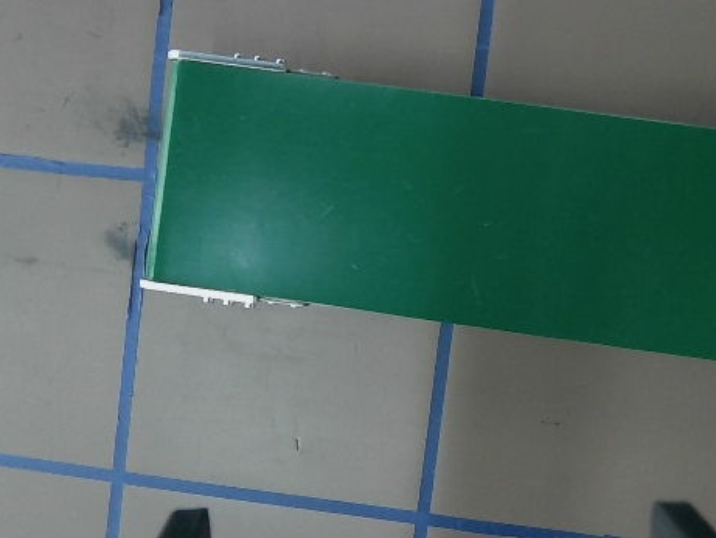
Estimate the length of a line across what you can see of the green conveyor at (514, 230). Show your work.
Real size ≈ 14.6 cm
Edges: (502, 329), (531, 107)
Size in the image = √((531 - 502)² + (329 - 107)²) = 224 px
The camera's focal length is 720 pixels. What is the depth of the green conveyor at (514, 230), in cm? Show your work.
Distance from the camera = focal length · real size / size in the image = 720 · 14.6 / 224 = 46.9 cm
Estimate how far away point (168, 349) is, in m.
0.556
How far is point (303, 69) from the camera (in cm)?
54.3
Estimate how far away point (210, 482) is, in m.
0.559
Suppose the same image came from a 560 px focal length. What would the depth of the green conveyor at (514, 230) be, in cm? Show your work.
Distance from the camera = focal length · real size / size in the image = 560 · 14.6 / 224 = 36.5 cm
